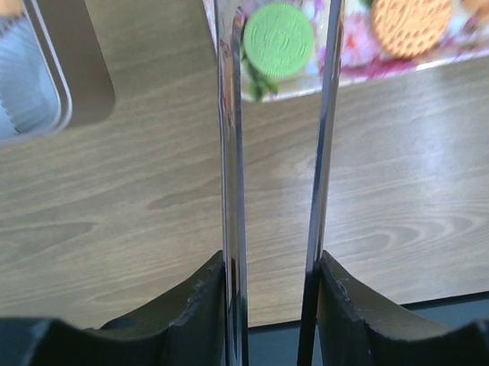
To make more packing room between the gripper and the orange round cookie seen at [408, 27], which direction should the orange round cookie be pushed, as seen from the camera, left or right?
right

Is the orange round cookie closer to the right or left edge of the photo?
right

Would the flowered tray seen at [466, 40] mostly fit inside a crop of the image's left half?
no

